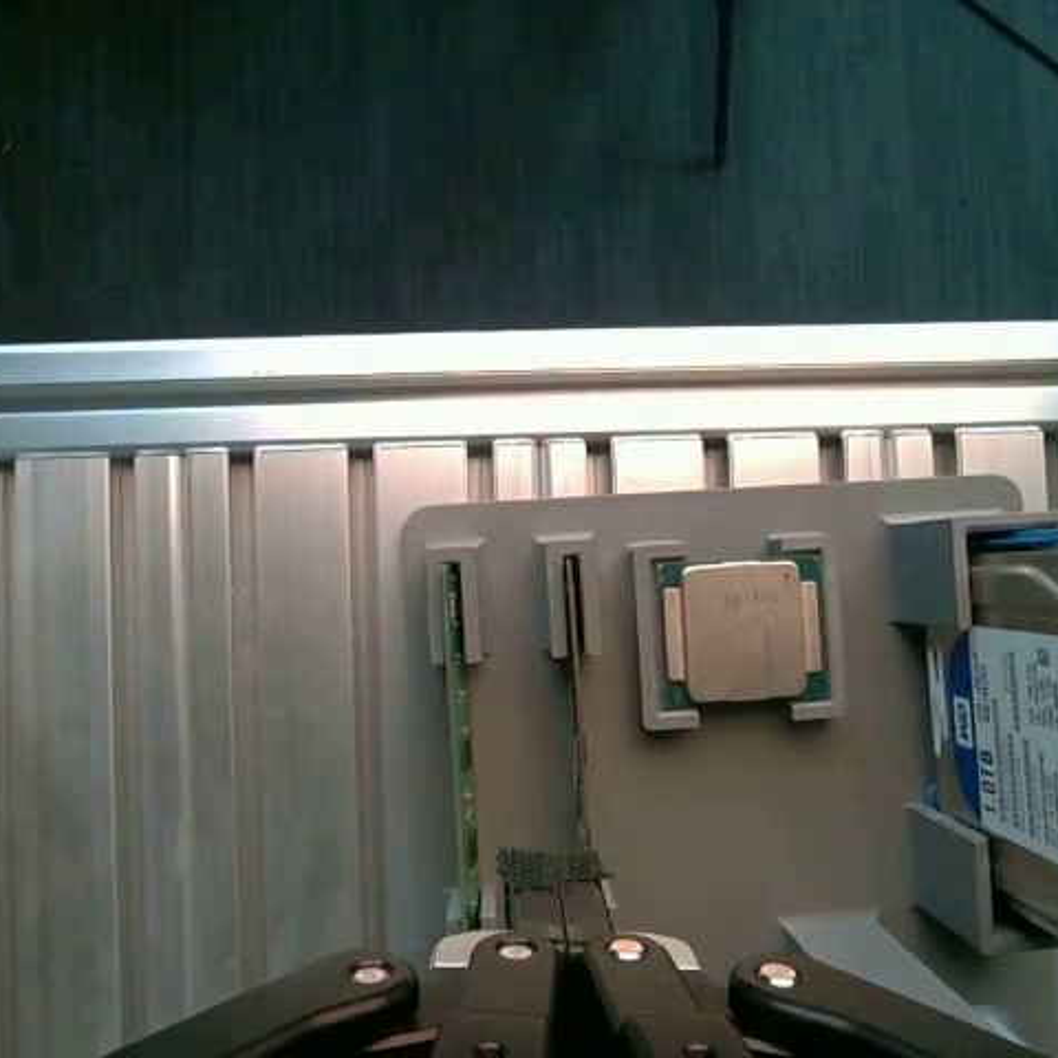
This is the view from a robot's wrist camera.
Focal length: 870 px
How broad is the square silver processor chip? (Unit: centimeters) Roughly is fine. 4 cm
